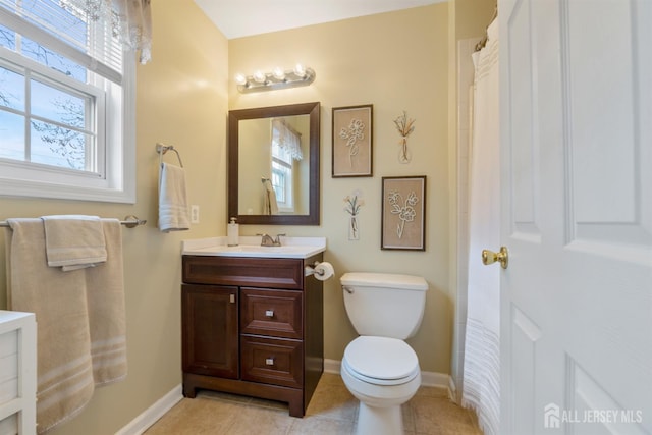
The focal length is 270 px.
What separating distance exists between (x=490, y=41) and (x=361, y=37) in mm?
954

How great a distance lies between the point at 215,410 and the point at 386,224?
5.08 ft

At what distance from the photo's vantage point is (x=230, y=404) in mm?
1605

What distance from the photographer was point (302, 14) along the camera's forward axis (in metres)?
1.92

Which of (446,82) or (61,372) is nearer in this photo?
(61,372)

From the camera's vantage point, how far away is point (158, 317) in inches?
59.6

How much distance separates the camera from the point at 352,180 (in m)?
1.95

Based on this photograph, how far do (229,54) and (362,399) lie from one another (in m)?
2.56

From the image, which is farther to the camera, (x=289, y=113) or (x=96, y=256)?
(x=289, y=113)

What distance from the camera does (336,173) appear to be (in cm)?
197

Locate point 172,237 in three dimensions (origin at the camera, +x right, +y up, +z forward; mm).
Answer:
(-929, -123, 1619)

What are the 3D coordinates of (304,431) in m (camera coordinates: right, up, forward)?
(-0.12, -1.12, 1.40)

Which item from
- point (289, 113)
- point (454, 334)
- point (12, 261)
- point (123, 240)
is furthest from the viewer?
point (289, 113)

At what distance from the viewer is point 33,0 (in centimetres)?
103

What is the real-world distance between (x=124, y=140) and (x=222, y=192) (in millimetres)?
818

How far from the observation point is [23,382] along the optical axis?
62cm

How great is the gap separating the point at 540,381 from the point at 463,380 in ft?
3.99

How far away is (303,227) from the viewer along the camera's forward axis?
204 centimetres

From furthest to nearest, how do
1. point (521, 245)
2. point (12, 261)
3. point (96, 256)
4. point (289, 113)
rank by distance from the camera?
1. point (289, 113)
2. point (96, 256)
3. point (12, 261)
4. point (521, 245)

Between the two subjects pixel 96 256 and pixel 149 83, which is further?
pixel 149 83

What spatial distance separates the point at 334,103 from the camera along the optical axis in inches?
78.4

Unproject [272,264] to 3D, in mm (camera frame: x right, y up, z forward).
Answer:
(-311, -272, 1553)

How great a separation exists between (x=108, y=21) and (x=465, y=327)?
235cm
